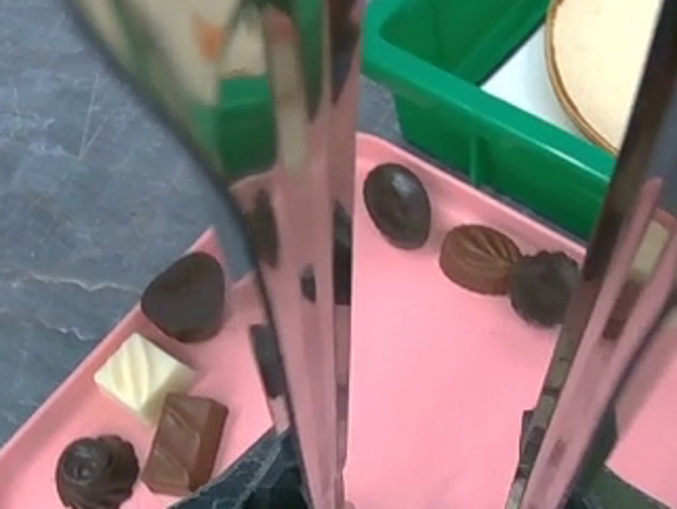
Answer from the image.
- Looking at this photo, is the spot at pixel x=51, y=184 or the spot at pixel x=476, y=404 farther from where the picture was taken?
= spot at pixel x=51, y=184
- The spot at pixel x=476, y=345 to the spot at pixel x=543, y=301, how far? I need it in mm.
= 31
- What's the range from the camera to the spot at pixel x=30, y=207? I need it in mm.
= 374
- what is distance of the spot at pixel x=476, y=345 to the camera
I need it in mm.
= 304
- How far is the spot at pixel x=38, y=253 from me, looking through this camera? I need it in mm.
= 361
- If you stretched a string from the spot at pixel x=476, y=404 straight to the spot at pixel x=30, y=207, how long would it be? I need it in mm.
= 213
